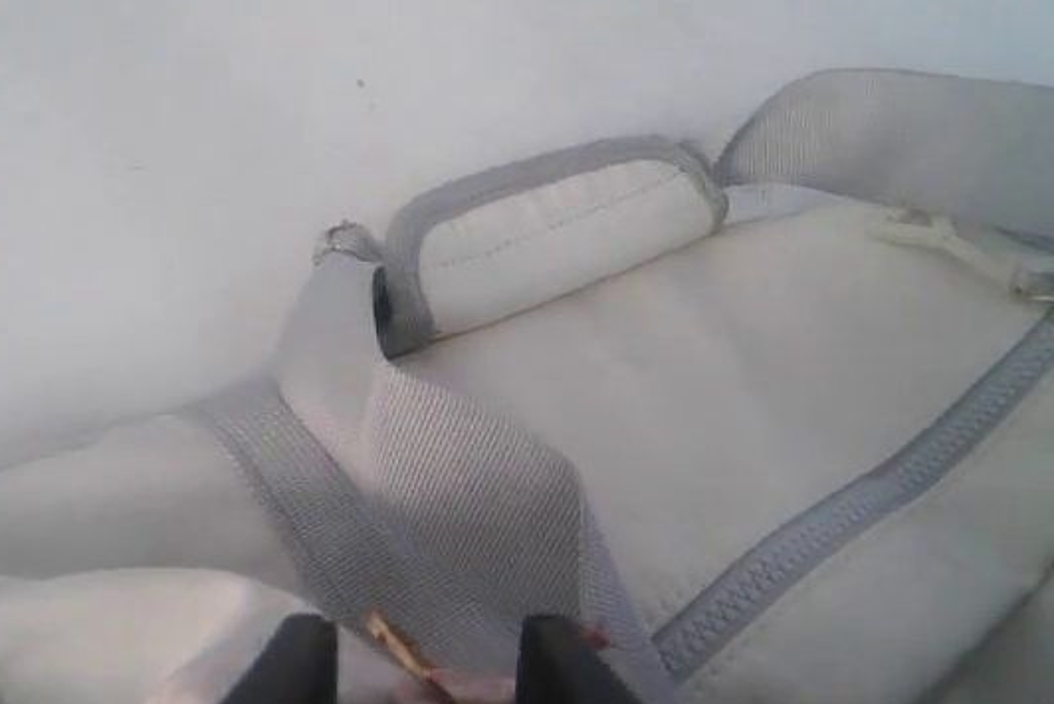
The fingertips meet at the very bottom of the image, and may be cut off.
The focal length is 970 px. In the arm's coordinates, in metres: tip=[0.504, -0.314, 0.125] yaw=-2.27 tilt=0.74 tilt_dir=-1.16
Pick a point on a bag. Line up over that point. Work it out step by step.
Bag: at (797, 405)
Where the gripper would land: (409, 677)
Error right in the image ≈ 0.124 m
Error up in the image ≈ 0.068 m
Image right, in the arm's axes = (cos(yaw), sin(yaw)) = (cos(-2.27), sin(-2.27)) = (-0.644, -0.765)
Image up, in the arm's axes = (-sin(yaw), cos(yaw)) = (0.765, -0.644)
Move = error right × image right + error up × image up = 0.124 × (-0.644, -0.765) + 0.068 × (0.765, -0.644) = (-0.028, -0.139) m
New position = tip + move = (0.504, -0.314) + (-0.028, -0.139) = (0.476, -0.453) m
Length of the move = √((-0.028)² + (-0.139)²) = 0.142 m
Lined up before the move (within 0.02 m)? 0.142 ≥ 0.02, so no
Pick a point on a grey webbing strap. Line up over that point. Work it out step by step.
Grey webbing strap: at (955, 147)
Where the gripper would land: (409, 677)
Error right in the image ≈ 0.173 m
Error up in the image ≈ 0.143 m
Image right, in the arm's axes = (cos(yaw), sin(yaw)) = (cos(-2.27), sin(-2.27)) = (-0.644, -0.765)
Image up, in the arm's axes = (-sin(yaw), cos(yaw)) = (0.765, -0.644)
Move = error right × image right + error up × image up = 0.173 × (-0.644, -0.765) + 0.143 × (0.765, -0.644) = (-0.002, -0.224) m
New position = tip + move = (0.504, -0.314) + (-0.002, -0.224) = (0.502, -0.538) m
Length of the move = √((-0.002)² + (-0.224)²) = 0.224 m
Lined up before the move (within 0.02 m)? 0.224 ≥ 0.02, so no
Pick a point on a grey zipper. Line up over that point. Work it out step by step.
Grey zipper: at (797, 548)
Where the gripper would land: (409, 677)
Error right in the image ≈ 0.105 m
Error up in the image ≈ 0.030 m
Image right, in the arm's axes = (cos(yaw), sin(yaw)) = (cos(-2.27), sin(-2.27)) = (-0.644, -0.765)
Image up, in the arm's axes = (-sin(yaw), cos(yaw)) = (0.765, -0.644)
Move = error right × image right + error up × image up = 0.105 × (-0.644, -0.765) + 0.030 × (0.765, -0.644) = (-0.045, -0.100) m
New position = tip + move = (0.504, -0.314) + (-0.045, -0.100) = (0.459, -0.414) m
Length of the move = √((-0.045)² + (-0.100)²) = 0.110 m
Lined up before the move (within 0.02 m)? 0.110 ≥ 0.02, so no
